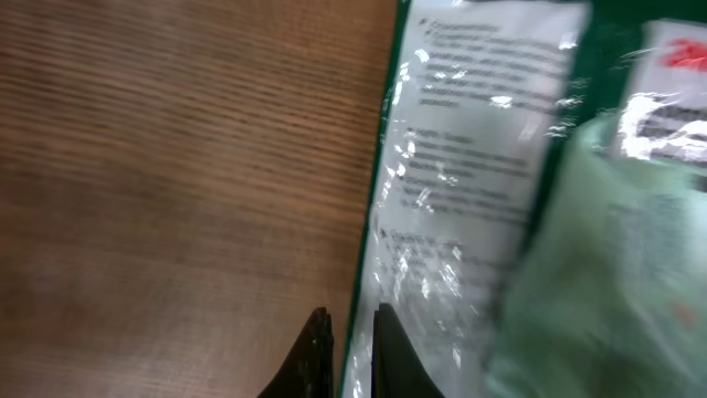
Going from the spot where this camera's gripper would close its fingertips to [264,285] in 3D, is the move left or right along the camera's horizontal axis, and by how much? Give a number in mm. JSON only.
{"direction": "left", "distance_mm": 32}

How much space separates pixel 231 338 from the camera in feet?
0.433

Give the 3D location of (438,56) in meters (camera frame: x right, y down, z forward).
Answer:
(0.027, -0.047, 0.117)

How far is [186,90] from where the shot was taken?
0.125 metres

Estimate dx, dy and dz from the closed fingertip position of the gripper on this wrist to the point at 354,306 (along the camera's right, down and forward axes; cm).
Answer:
(0.1, 0.4, 3.2)

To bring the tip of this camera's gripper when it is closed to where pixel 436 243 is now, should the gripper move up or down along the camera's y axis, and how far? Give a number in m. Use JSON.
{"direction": "up", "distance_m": 0.019}

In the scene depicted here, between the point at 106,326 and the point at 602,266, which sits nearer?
the point at 602,266

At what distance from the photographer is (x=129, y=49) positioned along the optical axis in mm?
124

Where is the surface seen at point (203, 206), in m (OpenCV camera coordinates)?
(-0.054, 0.002, 0.128)

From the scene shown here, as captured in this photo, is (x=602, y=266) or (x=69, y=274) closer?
(x=602, y=266)

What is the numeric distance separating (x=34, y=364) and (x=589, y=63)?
0.224m

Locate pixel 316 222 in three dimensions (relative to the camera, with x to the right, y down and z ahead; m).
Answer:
(-0.014, 0.008, 0.128)

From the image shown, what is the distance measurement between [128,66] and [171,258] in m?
0.069

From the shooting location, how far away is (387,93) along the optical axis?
0.401ft

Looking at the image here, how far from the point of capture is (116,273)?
13.0 centimetres

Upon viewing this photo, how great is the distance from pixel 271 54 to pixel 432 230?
8.1 cm

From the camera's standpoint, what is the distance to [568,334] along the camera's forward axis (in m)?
0.109

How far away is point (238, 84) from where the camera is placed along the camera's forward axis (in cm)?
12.5

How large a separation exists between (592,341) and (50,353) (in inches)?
7.46

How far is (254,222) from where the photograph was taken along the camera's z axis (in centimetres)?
12.8

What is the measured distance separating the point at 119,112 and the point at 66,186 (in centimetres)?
3.3

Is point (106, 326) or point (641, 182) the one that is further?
point (106, 326)

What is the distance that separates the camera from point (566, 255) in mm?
112

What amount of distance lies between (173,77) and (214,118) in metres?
0.020

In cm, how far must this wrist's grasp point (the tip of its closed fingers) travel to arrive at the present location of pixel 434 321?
3.5
